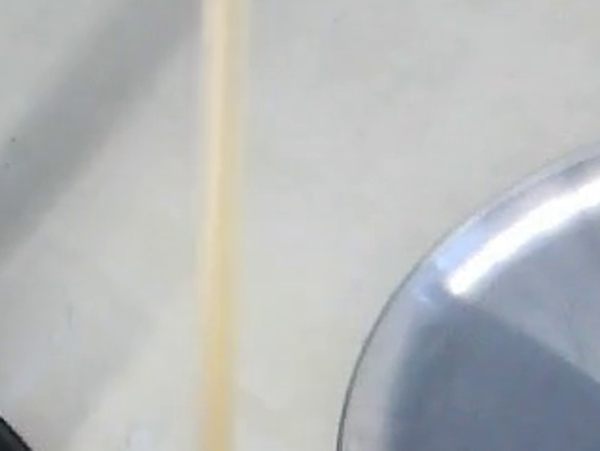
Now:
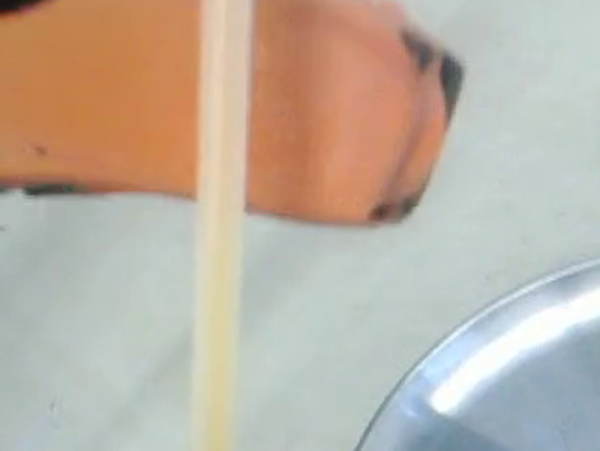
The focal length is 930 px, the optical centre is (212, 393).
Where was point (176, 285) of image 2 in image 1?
[188, 190]
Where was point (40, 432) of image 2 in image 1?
[59, 340]
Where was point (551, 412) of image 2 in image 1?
[557, 299]
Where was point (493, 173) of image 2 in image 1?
[502, 65]
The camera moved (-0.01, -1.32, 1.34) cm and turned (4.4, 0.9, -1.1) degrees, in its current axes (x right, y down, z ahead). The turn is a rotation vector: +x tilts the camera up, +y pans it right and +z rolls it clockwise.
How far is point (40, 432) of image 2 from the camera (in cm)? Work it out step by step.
Same point in image 1: (59, 340)
Lens distortion: small
Corrected for the turn = (59, 340) rotated by (-4.4, -0.9, 1.1) degrees = (45, 408)
Disparity in y = 408 - 432 = -24 px
Pixels from centre = 408 - 393 = 15 px
Depth = (focal length * move down - pixels from centre * move ahead) / disparity = (930 * (-1.32) - 15 * 1.34) / (-24) = (-1227.6 - 20.1) / (-24) = -1247.7 / (-24) = 52.0 cm
